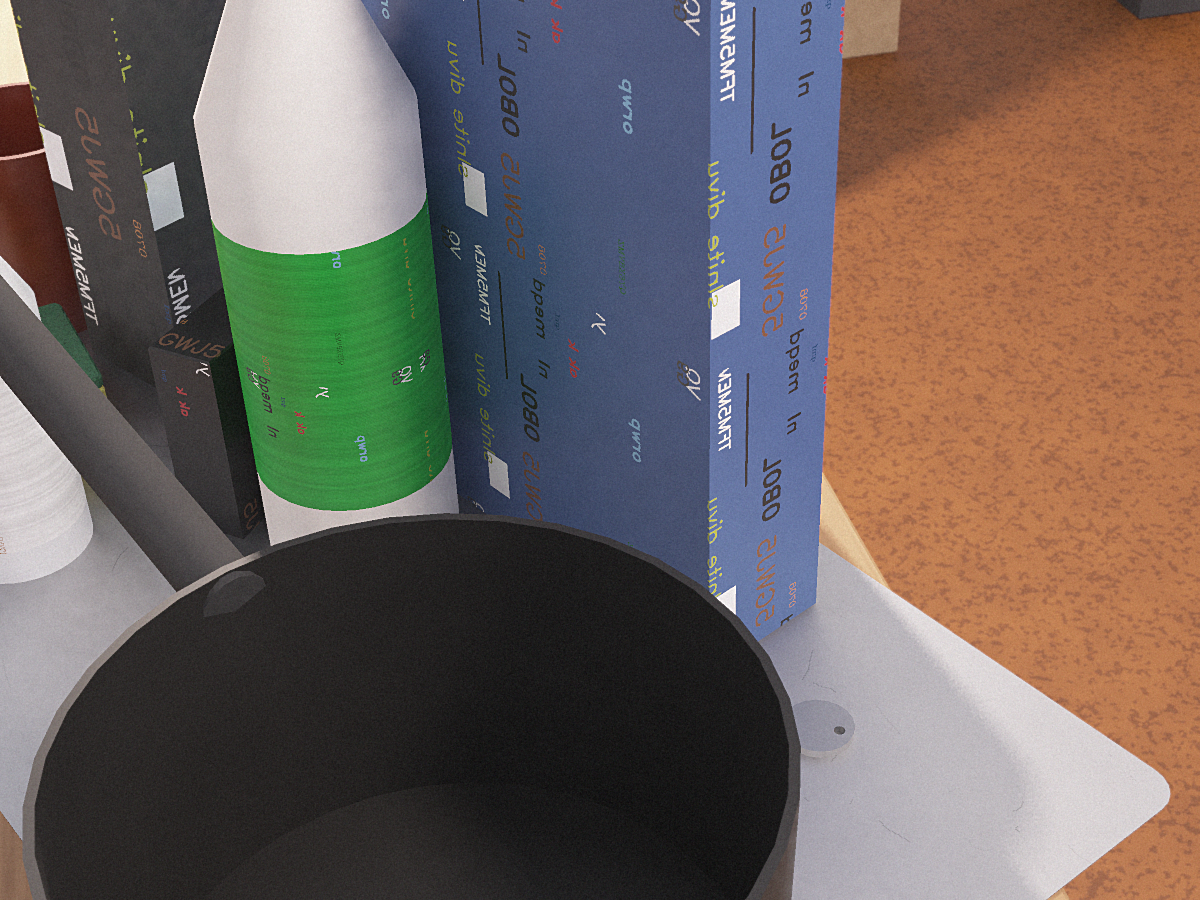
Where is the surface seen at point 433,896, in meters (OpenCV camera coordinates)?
(-0.053, 0.141, 0.577)

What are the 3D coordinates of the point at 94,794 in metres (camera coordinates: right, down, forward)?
(-0.141, 0.096, 0.510)

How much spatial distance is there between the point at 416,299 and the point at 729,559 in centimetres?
14.4

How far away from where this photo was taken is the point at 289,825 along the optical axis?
600 millimetres

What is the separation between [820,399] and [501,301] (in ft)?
0.398

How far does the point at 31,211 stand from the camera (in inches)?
31.91

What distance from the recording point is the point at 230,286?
641 mm

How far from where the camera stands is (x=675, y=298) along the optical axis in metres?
0.579

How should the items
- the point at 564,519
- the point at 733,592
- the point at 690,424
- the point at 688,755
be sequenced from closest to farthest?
1. the point at 688,755
2. the point at 690,424
3. the point at 733,592
4. the point at 564,519

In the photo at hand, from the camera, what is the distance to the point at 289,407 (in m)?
0.655

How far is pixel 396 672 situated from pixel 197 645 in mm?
72

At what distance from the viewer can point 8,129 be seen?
0.860 m

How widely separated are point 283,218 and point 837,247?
189.3 centimetres

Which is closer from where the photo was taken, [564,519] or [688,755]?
[688,755]

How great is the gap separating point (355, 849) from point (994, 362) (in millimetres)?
1724

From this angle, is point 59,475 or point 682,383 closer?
point 682,383

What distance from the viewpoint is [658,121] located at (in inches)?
21.58

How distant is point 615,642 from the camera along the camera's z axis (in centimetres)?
56.1

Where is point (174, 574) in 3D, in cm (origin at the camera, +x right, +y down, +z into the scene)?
(-12.7, 3.7, 54.4)

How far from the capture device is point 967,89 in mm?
2815

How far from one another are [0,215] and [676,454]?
1.199 feet

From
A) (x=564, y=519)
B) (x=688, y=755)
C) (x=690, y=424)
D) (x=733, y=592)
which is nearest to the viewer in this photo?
(x=688, y=755)
